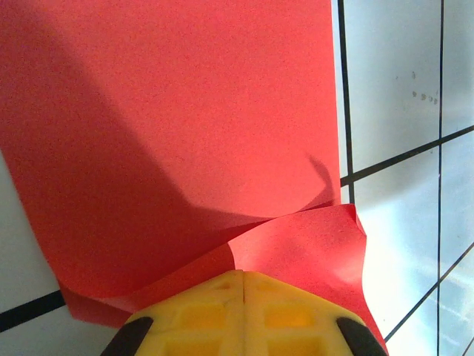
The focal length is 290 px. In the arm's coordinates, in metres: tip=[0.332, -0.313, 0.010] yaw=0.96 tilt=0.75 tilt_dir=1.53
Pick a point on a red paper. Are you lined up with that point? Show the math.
Red paper: at (184, 112)
Going straight down, the gripper lands at: (236, 284)
Offset right in the picture ≈ -0.018 m
Offset up in the picture ≈ 0.053 m
Picture right, in the arm's axes = (cos(yaw), sin(yaw)) = (cos(0.96), sin(0.96)) = (0.574, 0.819)
Picture up, in the arm's axes = (-sin(yaw), cos(yaw)) = (-0.819, 0.574)
Move = offset right · picture right + offset up · picture up = -0.018 · (0.574, 0.819) + 0.053 · (-0.819, 0.574) = (-0.054, 0.016) m
Target = tip + move = (0.332, -0.313) + (-0.054, 0.016) = (0.278, -0.297) m
Distance to move = √((-0.054)² + 0.016²) = 0.056 m
Lined up (within 0.02 m)? 0.056 ≥ 0.02, so no
